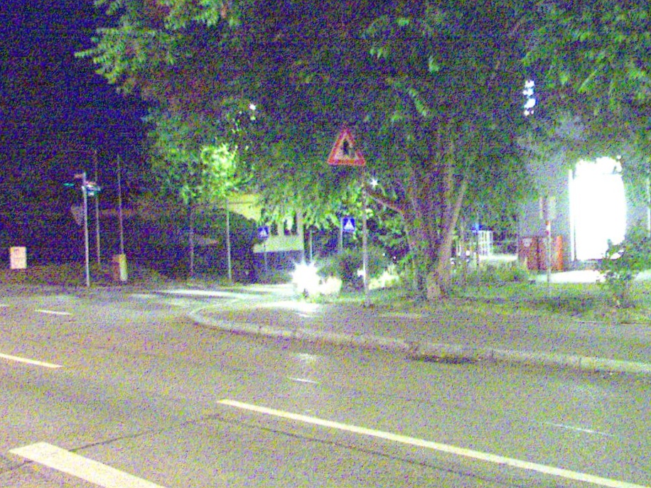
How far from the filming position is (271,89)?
40.7 ft

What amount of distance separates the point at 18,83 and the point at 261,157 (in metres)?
19.2

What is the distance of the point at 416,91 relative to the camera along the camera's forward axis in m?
9.26

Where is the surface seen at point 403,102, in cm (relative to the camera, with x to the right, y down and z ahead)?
(106, -184, 943)

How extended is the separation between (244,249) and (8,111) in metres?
14.7

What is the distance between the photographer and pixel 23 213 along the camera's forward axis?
32.3 metres

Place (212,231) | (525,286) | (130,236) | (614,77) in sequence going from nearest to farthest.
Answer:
(614,77) → (525,286) → (212,231) → (130,236)

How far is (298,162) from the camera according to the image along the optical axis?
42.3ft

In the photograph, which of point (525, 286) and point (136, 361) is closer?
point (136, 361)

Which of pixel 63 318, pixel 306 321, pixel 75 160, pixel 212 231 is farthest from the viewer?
pixel 212 231

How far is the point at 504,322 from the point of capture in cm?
1016

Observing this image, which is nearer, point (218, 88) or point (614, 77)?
point (614, 77)

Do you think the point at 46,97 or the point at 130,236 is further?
the point at 130,236

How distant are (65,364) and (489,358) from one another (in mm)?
5023

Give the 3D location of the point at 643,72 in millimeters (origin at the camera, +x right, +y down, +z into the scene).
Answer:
(3477, -1825, 7506)

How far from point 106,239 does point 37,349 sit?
35007mm

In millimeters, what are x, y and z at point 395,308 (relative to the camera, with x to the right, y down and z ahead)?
(1234, 1091, 12274)

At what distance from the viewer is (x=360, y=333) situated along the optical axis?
9762 millimetres

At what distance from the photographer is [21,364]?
890 cm

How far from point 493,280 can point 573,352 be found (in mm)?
11956

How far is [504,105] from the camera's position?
10.3 metres

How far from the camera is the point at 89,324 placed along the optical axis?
526 inches

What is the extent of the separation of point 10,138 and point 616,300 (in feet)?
88.9
